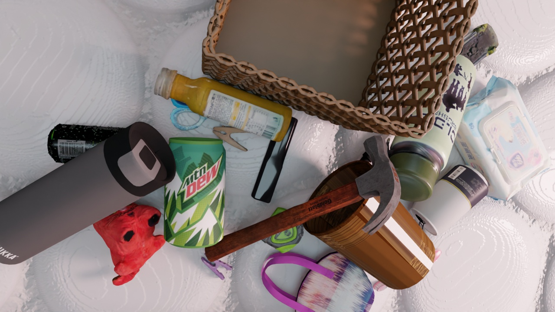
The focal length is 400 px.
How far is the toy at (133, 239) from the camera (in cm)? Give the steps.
Opposite edges: (111, 213), (133, 278)
True span across the line of sight ≈ 9.7 cm
Span in pixels = sqrt((133 - 111)^2 + (278 - 213)^2) = 69 px
Distance from the camera = focal length * true span / span in pixels = 400 * 9.7 / 69 = 56.2 cm
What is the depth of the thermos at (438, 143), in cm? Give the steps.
Opposite edges: (469, 59), (400, 197)
True span across the line of sight ≈ 21.7 cm
Span in pixels = sqrt((469 - 400)^2 + (197 - 59)^2) = 154 px
Distance from the camera = focal length * true span / span in pixels = 400 * 21.7 / 154 = 56.4 cm
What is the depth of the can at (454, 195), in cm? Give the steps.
Opposite edges: (420, 225), (479, 172)
True span across the line of sight ≈ 12.9 cm
Span in pixels = sqrt((479 - 420)^2 + (225 - 172)^2) = 79 px
Distance from the camera = focal length * true span / span in pixels = 400 * 12.9 / 79 = 65.3 cm
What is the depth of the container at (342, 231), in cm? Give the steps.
Opposite edges: (324, 178), (411, 286)
True span across the line of sight ≈ 20.7 cm
Span in pixels = sqrt((411 - 324)^2 + (286 - 178)^2) = 139 px
Distance from the camera = focal length * true span / span in pixels = 400 * 20.7 / 139 = 59.6 cm
